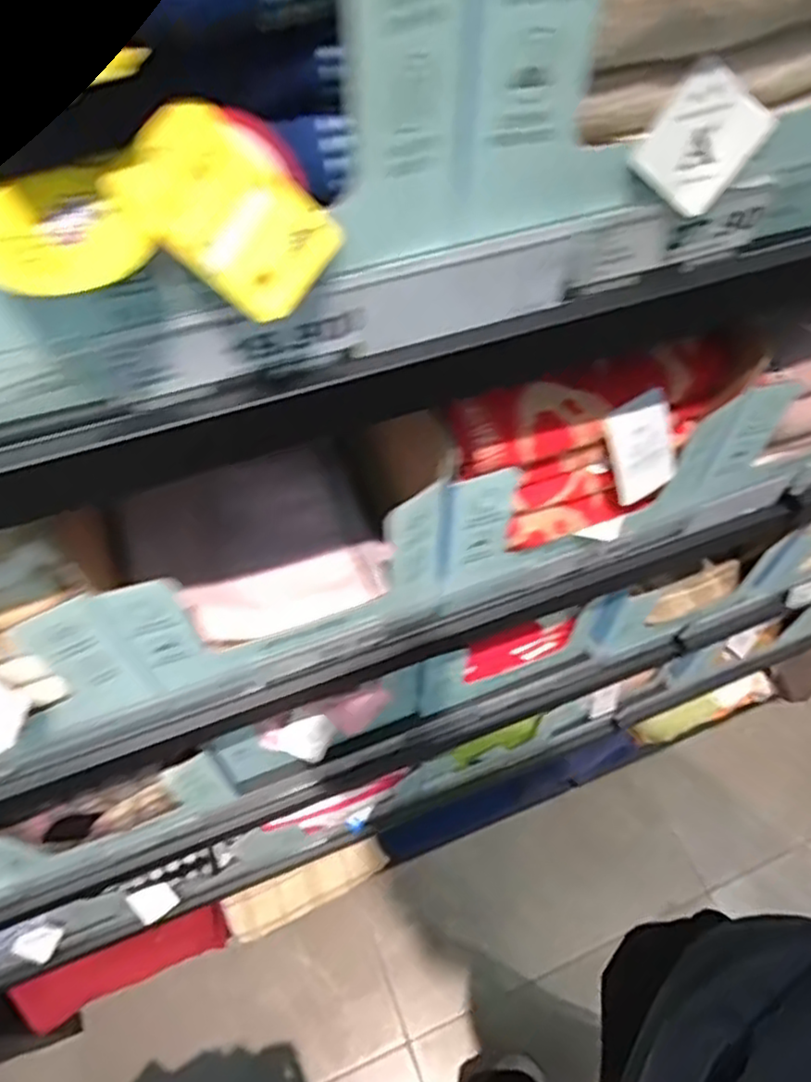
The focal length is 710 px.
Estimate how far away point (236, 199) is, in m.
0.217
